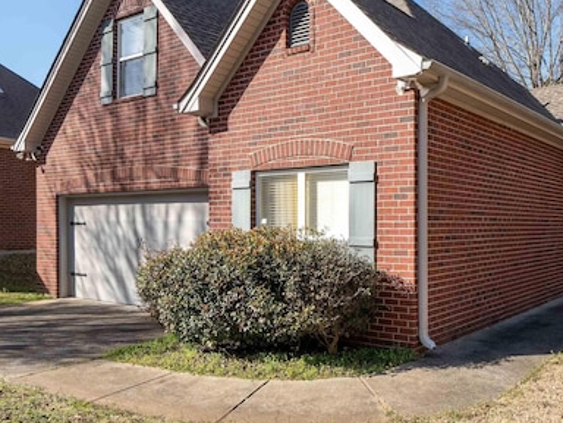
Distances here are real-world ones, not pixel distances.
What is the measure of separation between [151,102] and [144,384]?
6.46 m

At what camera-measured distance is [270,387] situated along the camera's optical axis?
19.4 feet

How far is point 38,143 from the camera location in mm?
13584

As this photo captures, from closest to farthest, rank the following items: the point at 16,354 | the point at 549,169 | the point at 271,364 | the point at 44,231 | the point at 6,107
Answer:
the point at 271,364 → the point at 16,354 → the point at 549,169 → the point at 44,231 → the point at 6,107

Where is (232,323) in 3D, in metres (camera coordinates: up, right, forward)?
(-1.25, -0.54, 6.61)

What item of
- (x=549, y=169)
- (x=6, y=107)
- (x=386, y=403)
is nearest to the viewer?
(x=386, y=403)

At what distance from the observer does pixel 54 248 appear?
1332cm

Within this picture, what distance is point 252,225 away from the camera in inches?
337

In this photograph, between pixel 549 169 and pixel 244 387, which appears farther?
pixel 549 169

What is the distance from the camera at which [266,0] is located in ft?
26.7

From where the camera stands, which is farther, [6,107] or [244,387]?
[6,107]

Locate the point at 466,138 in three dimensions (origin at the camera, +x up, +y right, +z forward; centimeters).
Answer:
(101, 258, 773)

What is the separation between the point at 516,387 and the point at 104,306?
862cm

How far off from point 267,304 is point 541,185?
21.8 feet

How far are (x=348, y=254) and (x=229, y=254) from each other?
1.38 m

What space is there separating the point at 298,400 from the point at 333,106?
12.4ft

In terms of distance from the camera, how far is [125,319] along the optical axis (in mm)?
10230

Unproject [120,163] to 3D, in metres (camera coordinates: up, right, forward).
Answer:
(0.97, -3.18, 11.77)

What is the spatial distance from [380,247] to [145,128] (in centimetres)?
616

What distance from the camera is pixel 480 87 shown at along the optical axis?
23.3 ft

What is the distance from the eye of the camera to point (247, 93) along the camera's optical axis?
28.4 feet

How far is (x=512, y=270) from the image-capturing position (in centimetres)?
919

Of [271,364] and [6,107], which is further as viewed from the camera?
[6,107]
